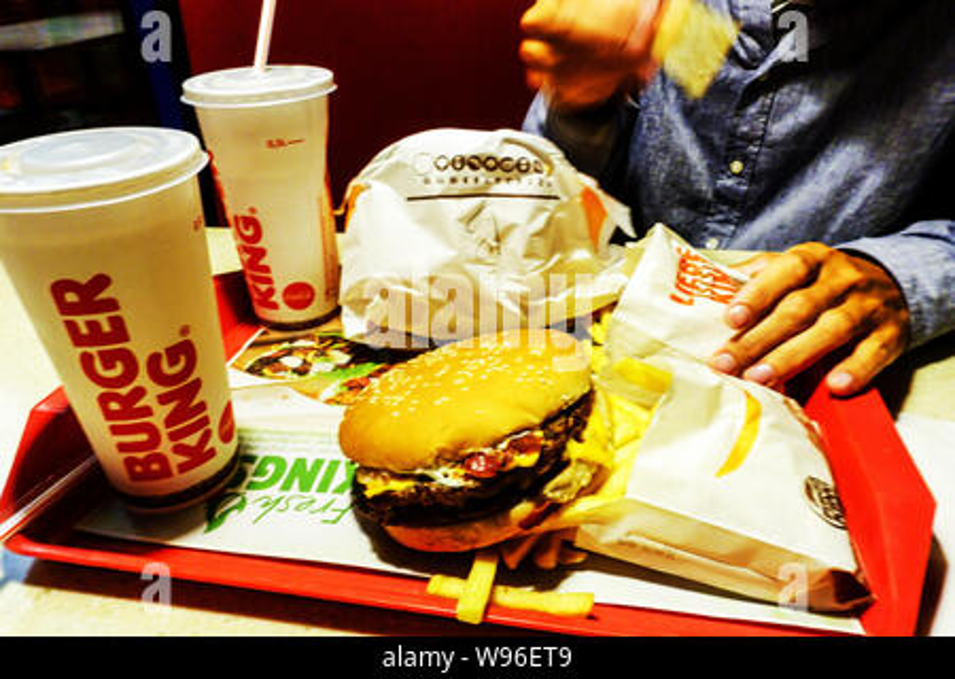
Operator: How far into the scene is the wrapper with printed logo at (712, 453), counting from the camera?
Robot: approx. 13.6 in
Operator: How far into the scene is the beef patty, counting from the camera?
Robot: approx. 13.1 in
Operator: How far into the scene is the sesame seed bun at (463, 399), counting from the camera?
Robot: approx. 14.1 in
Operator: How far into the scene is the large burger king paper cup at (274, 183), counting from the camera?
Robot: approx. 17.8 in
Operator: How far into the scene is point (346, 571), counting from the camera?
Robot: approx. 13.3 in
Operator: How far into the scene is the hamburger, counting from the camera?
Robot: approx. 13.4 in
